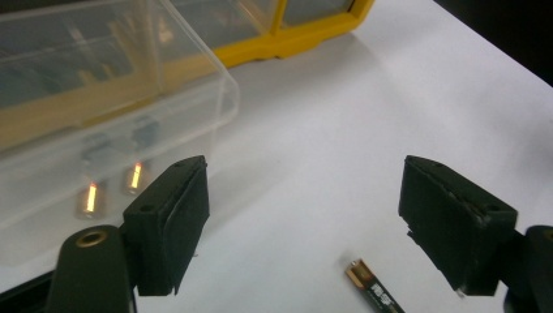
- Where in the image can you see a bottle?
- No bottle in view, so I can't say.
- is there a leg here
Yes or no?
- no
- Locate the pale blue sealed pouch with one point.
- I can't answer that: there isn't a pale blue sealed pouch in the photo.
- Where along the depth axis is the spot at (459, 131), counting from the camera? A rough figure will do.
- 310 mm
